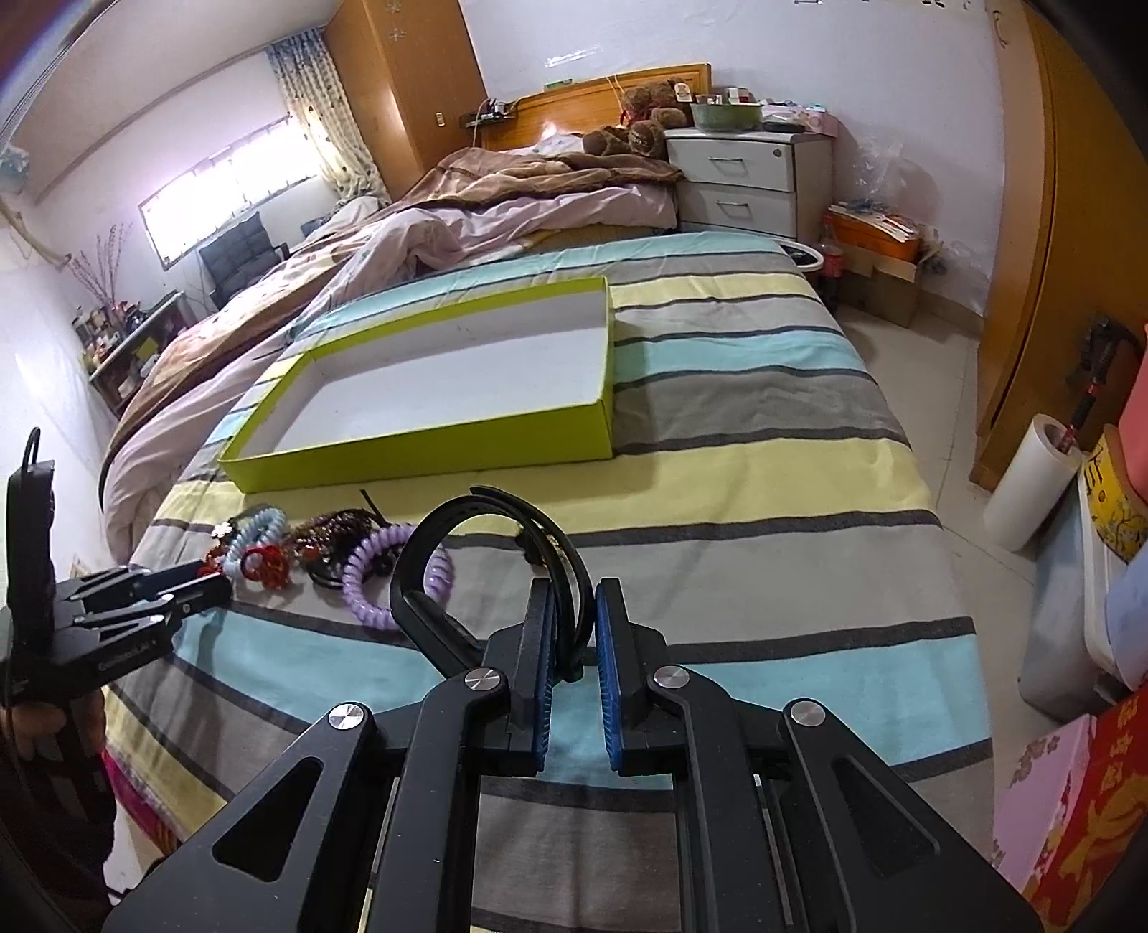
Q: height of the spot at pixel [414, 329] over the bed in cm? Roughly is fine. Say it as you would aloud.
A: Two centimetres.
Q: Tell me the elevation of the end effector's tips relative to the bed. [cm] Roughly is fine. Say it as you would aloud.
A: Three centimetres.
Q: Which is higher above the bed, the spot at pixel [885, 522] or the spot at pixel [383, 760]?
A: The spot at pixel [383, 760].
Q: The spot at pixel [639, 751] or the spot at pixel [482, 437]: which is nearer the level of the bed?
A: The spot at pixel [482, 437].
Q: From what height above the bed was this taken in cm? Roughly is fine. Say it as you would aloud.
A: Fifteen centimetres.
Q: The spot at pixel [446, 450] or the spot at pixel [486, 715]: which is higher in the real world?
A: The spot at pixel [486, 715].
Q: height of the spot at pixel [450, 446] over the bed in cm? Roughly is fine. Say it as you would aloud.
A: Two centimetres.
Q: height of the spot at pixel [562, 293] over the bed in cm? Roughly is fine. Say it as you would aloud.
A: Two centimetres.
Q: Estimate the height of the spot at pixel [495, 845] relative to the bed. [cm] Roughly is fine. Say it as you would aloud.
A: Zero centimetres.
